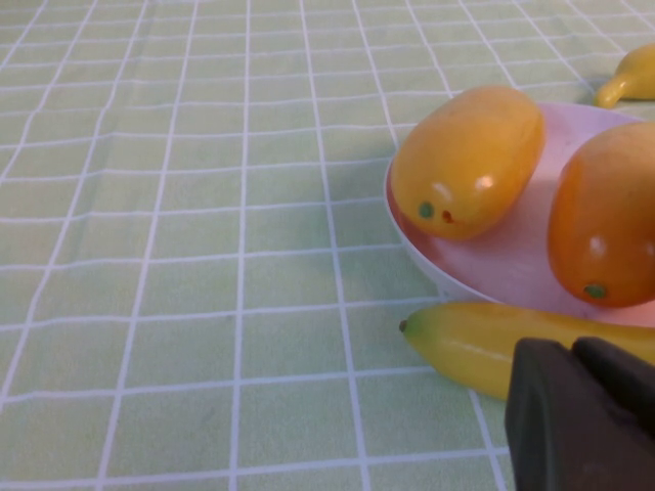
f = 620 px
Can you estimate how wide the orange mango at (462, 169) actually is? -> about 5.8 cm
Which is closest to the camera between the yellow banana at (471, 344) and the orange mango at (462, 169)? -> the yellow banana
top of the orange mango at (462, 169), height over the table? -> about 6.5 cm
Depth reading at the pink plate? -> about 29.9 cm
